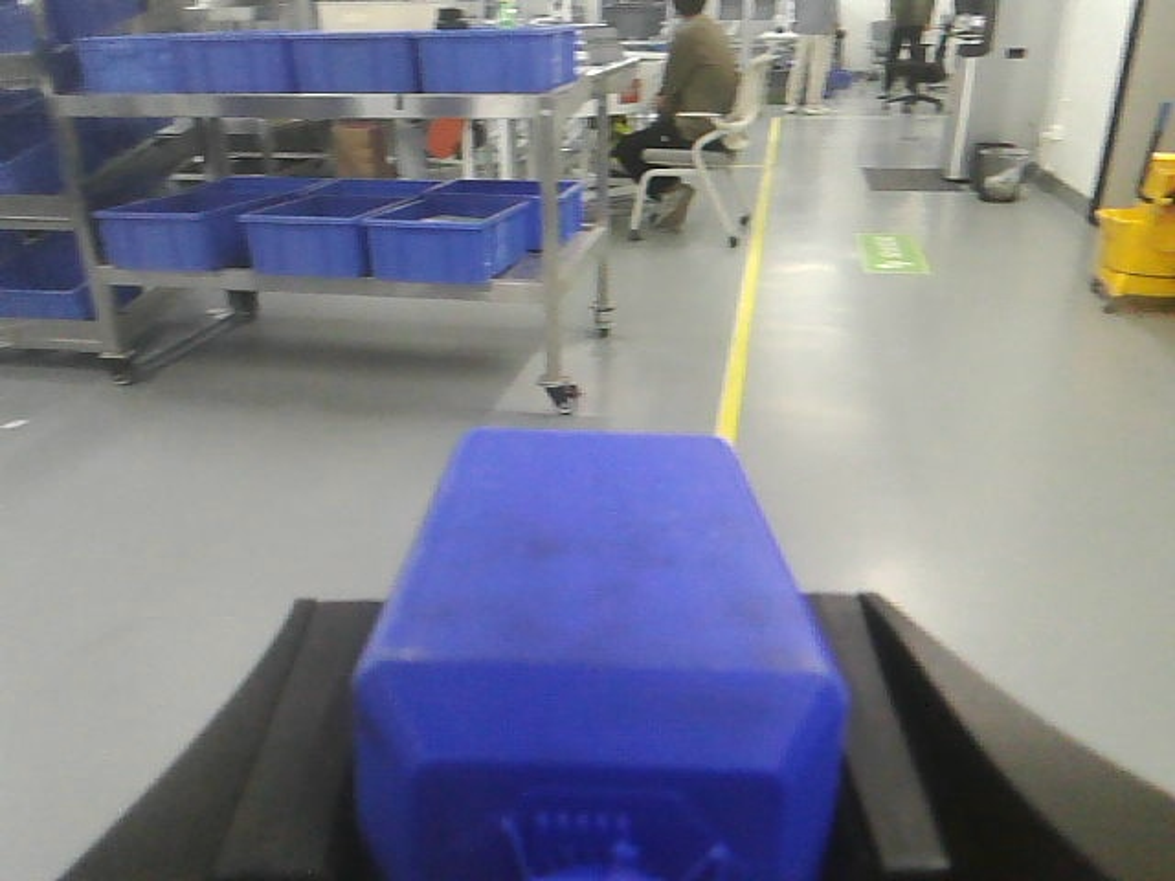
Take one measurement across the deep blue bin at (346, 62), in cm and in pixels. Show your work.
True size ≈ 31.0 cm
Edges: (294, 62), (415, 62)
Apparent size = 415 - 294 = 121 px
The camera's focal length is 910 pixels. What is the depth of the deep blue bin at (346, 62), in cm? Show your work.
Depth = focal length * true size / apparent size = 910 * 31.0 / 121 = 233.1 cm
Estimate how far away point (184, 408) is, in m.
2.715
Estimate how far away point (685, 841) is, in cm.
6.9
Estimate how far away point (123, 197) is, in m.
2.780
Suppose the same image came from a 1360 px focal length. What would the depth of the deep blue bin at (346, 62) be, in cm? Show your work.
Depth = focal length * true size / apparent size = 1360 * 31.0 / 121 = 348.4 cm
